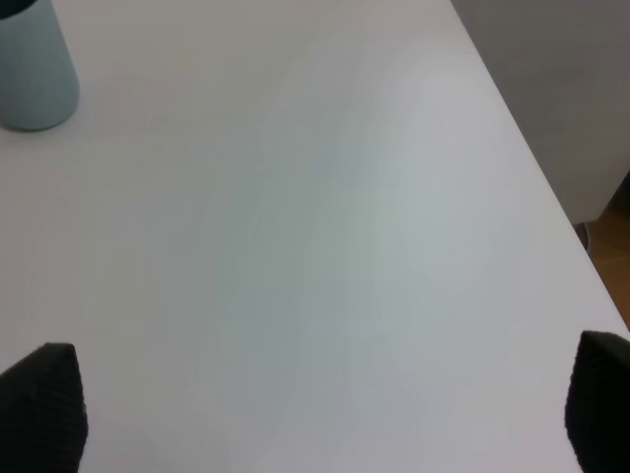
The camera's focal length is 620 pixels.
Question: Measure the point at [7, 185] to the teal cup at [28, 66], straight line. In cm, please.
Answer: 8.1 cm or so.

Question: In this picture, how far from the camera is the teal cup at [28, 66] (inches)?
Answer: About 16.5 in from the camera.

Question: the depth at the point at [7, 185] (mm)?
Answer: Approximately 431 mm.

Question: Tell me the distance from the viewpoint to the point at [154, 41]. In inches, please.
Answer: It's roughly 21.4 in from the lens.

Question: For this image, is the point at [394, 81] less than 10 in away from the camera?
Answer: nope

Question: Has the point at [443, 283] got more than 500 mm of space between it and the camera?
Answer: nope

